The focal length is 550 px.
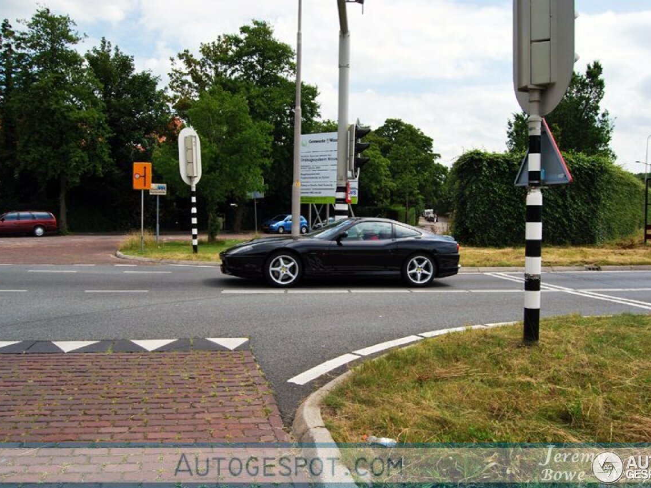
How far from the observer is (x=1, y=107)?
3585 centimetres

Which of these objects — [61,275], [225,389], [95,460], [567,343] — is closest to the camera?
[95,460]

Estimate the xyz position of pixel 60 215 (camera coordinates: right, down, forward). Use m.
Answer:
(-17.96, -1.95, 36.48)

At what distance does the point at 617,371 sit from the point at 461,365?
120 centimetres

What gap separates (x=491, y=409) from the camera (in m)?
3.75

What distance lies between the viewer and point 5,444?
338 centimetres

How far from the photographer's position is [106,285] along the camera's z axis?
34.6 ft

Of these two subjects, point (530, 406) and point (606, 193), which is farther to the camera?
point (606, 193)

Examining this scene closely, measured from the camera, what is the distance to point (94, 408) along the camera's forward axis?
401cm

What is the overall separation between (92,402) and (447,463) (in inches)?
106

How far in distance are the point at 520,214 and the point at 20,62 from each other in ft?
104

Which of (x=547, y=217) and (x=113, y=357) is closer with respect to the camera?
(x=113, y=357)

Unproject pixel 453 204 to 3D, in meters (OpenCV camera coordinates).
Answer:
(5.23, -1.62, 22.44)

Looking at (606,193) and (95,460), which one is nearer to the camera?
(95,460)

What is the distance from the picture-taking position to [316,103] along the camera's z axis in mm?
42151

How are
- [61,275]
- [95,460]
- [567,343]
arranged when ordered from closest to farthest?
1. [95,460]
2. [567,343]
3. [61,275]

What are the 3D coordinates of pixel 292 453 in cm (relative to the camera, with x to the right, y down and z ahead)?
(-21, 129, 337)

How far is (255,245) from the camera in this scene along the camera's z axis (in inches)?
406

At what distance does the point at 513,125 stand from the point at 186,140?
45.0 meters

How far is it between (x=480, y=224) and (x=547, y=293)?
11582mm

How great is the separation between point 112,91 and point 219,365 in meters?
38.9

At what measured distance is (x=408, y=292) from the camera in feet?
33.0

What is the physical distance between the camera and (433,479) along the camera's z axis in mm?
2834
